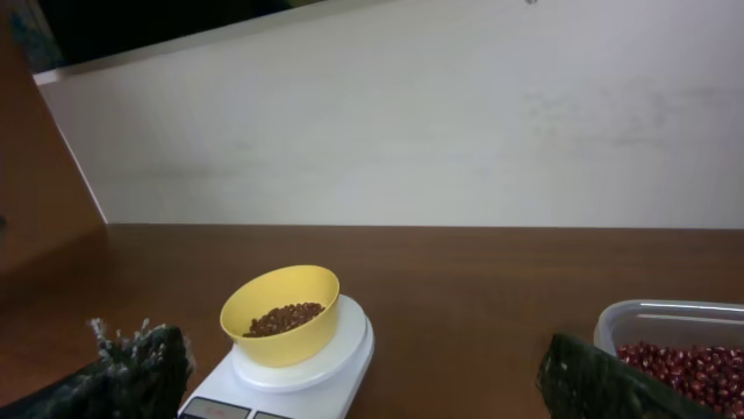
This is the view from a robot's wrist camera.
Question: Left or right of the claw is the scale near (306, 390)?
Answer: left

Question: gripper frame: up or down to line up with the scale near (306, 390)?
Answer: down

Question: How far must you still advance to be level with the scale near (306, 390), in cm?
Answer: 16.9

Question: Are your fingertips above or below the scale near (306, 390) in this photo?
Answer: Above.

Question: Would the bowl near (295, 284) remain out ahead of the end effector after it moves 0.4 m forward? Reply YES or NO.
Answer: NO.

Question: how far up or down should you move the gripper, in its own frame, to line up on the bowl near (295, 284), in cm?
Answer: 18.6 down

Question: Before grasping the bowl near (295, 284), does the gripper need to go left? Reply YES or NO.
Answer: YES.

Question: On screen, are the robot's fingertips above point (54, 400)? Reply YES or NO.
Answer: YES.

